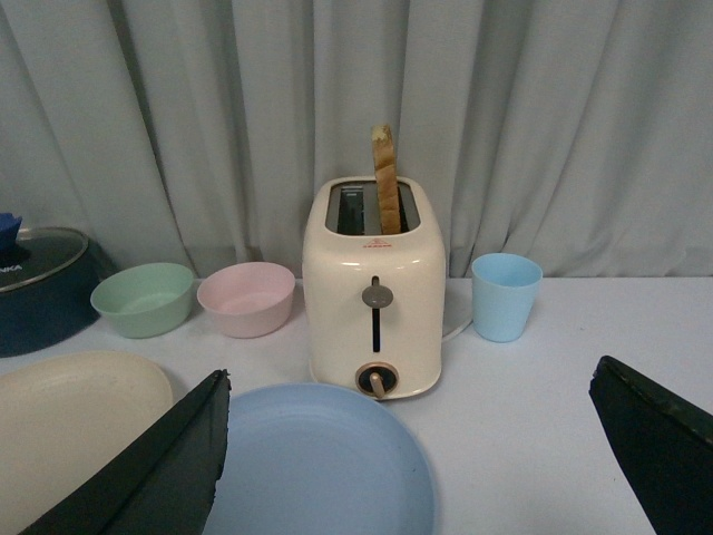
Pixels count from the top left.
Measure the sideways offset of the light blue cup at (494, 305) from the jaws. Tell me briefly.
Answer: Roughly 14.0 cm right.
I need the distance from the fingertips to the blue plate at (320, 459). Tell me briefly.
Answer: That's about 30.8 cm.
Along the approach axis, how far is the light blue cup at (494, 305) ahead of the jaws? Tell me briefly.
Answer: Estimated 32.5 cm.
